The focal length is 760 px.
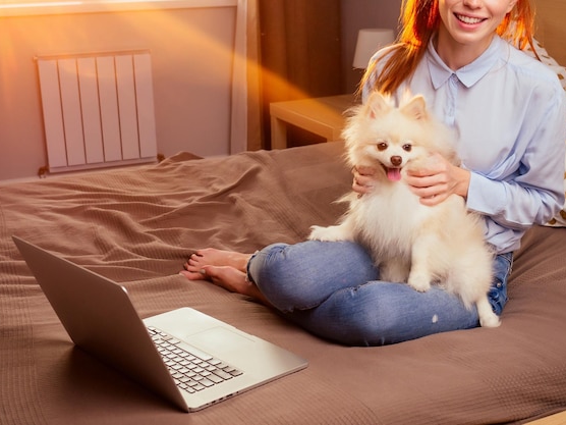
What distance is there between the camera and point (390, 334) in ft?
4.97

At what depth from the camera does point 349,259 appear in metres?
1.68

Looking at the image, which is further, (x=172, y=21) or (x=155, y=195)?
(x=172, y=21)

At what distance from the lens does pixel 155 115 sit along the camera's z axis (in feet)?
14.3

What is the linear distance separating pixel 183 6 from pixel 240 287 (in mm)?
2779

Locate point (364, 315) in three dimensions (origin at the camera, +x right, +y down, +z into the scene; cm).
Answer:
(16, 20, 149)

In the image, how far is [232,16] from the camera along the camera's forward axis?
4381mm

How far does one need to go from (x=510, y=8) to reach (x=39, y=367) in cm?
129

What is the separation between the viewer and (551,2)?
268cm

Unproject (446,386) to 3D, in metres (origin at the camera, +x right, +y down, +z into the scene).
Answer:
(0.29, 0.31, 1.34)

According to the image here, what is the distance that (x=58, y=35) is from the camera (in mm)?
4021

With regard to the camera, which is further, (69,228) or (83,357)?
(69,228)

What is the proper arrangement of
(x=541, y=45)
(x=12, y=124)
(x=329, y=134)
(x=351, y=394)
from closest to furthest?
(x=351, y=394), (x=541, y=45), (x=329, y=134), (x=12, y=124)

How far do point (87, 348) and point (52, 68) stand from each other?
2.84m

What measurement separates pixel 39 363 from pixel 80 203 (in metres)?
1.03

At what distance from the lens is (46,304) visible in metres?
1.74

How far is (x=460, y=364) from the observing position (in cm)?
142

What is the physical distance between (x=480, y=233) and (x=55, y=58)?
2961 millimetres

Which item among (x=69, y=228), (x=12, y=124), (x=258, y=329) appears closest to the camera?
(x=258, y=329)

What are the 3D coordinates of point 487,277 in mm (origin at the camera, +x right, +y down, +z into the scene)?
(434, 139, 1621)

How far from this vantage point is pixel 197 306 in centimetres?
174

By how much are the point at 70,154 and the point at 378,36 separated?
177 cm
